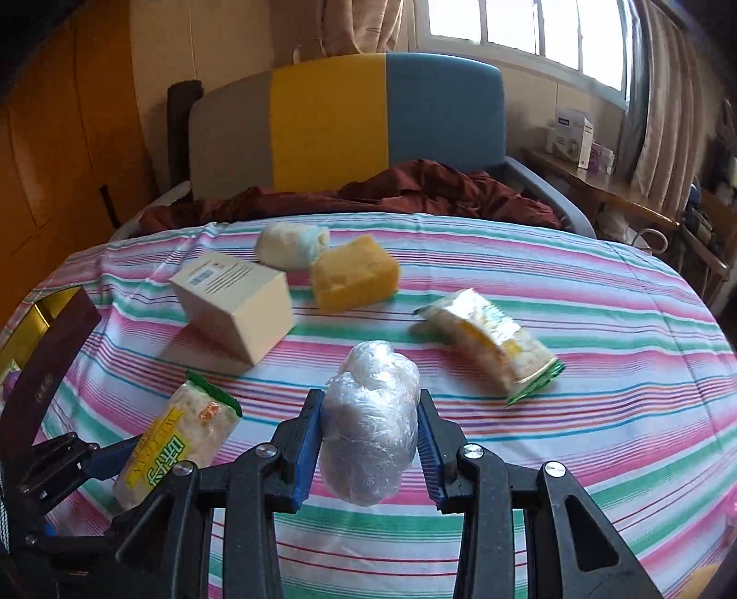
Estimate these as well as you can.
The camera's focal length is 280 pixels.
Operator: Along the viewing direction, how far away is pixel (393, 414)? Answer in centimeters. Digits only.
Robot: 9.8
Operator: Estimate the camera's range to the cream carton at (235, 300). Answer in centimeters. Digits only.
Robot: 16.8
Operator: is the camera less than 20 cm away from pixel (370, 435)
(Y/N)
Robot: Y
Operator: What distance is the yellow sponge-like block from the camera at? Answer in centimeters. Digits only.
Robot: 21.9
